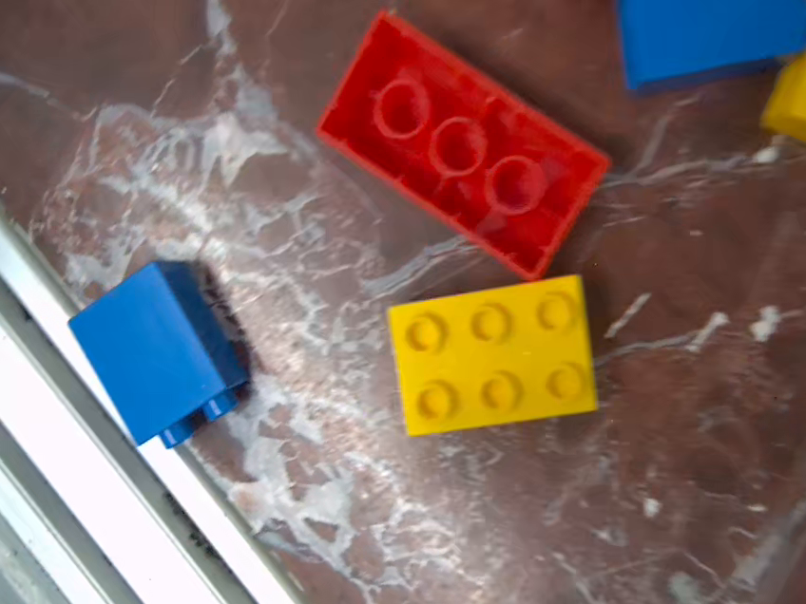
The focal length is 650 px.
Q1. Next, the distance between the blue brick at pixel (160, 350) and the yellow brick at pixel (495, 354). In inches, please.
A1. Around 3.6 inches.

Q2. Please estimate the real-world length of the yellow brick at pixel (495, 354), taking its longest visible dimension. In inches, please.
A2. Around 1.9 inches.

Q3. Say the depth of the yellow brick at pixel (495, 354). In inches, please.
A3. Around 6.3 inches.

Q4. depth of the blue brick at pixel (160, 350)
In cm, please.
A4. Around 17.6 centimetres.

